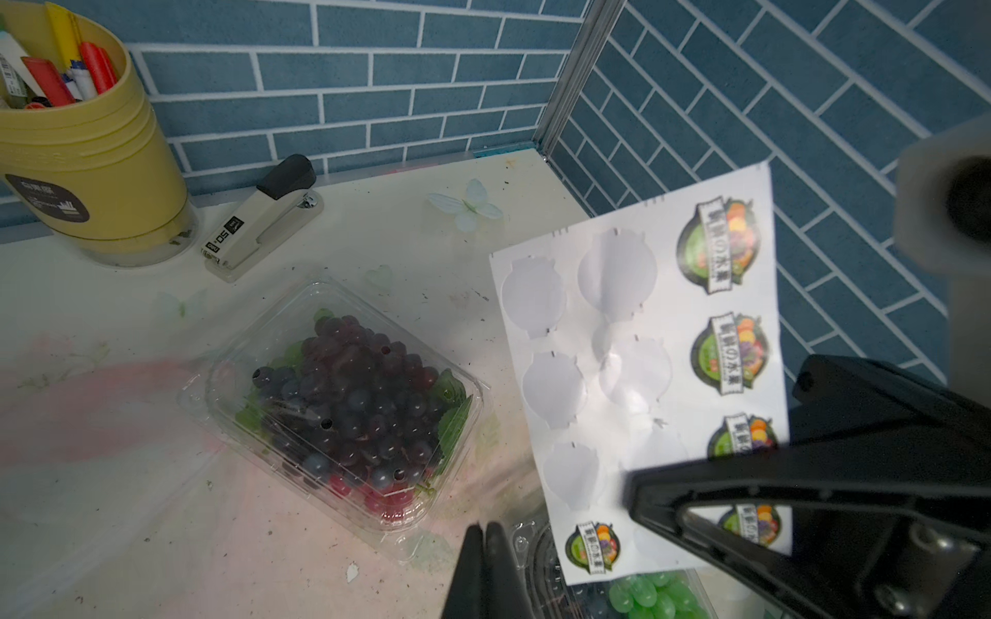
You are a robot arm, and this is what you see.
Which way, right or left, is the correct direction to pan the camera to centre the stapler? Left.
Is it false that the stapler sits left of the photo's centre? No.
